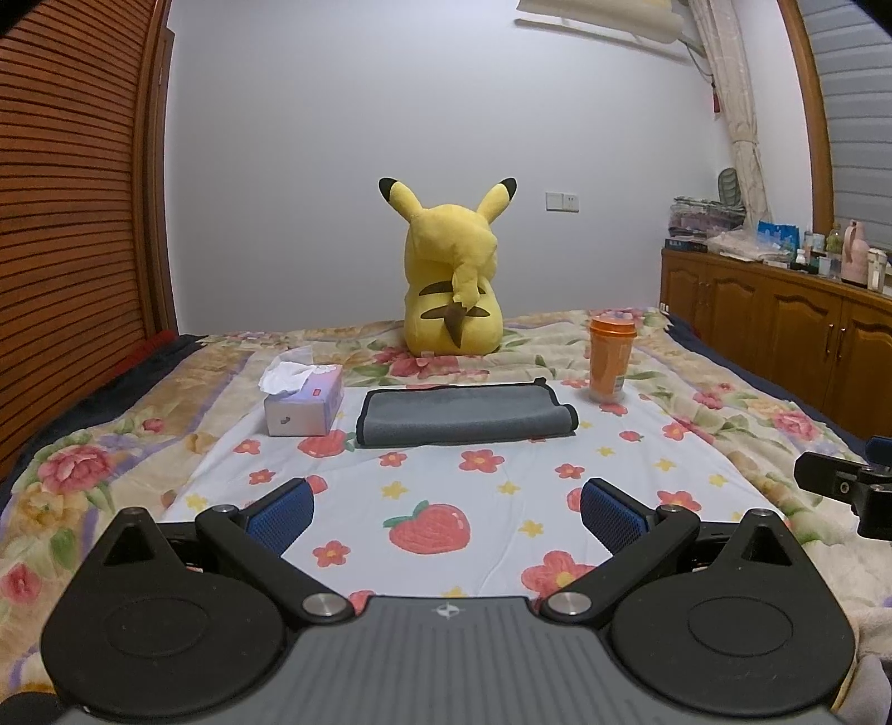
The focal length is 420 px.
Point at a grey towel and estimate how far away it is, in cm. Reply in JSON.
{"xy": [466, 414], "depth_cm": 56.8}
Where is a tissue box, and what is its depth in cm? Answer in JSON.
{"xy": [304, 405], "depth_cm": 52.5}
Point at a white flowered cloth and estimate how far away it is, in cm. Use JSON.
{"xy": [502, 491], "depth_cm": 42.7}
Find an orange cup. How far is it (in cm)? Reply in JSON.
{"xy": [611, 357], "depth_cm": 61.1}
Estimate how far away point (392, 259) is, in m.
1.78
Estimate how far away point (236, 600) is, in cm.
5.5
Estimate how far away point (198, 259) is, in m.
1.66
